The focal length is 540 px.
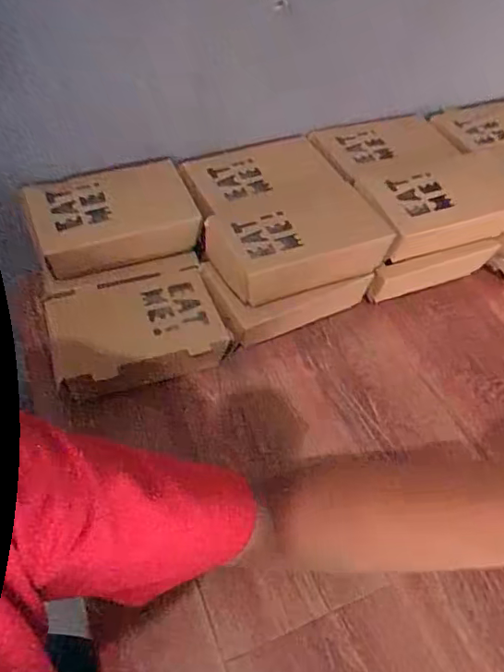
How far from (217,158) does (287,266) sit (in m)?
0.181

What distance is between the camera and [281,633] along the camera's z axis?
0.368 metres

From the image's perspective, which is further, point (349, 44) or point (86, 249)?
point (349, 44)

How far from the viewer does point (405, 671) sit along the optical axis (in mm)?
357

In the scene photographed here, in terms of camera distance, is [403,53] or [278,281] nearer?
[278,281]

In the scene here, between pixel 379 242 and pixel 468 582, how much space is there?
0.283 metres

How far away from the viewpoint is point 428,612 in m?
0.378

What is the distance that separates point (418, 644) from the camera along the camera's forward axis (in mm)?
366

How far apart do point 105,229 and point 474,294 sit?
0.398m

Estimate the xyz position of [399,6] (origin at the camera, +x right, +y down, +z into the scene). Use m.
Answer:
(0.181, -0.405, 0.666)

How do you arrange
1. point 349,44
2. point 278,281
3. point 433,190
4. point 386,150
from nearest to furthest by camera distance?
point 278,281 → point 433,190 → point 386,150 → point 349,44

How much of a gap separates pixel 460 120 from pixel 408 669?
1.945 ft

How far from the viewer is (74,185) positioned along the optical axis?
52.9cm

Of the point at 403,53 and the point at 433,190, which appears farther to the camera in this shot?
the point at 403,53

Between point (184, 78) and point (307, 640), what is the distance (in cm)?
69.7

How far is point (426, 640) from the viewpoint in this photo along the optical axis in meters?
0.368

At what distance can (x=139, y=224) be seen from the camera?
0.510 metres

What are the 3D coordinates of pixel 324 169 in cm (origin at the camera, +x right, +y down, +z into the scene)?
(7.5, -17.3, 56.3)

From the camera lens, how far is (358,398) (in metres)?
0.503

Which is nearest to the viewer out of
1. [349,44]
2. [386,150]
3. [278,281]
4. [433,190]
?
[278,281]

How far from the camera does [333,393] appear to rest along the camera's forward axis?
0.506 meters

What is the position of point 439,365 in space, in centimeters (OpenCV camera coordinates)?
(18.2, 2.8, 52.5)

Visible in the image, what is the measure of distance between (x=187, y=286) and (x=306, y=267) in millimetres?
119
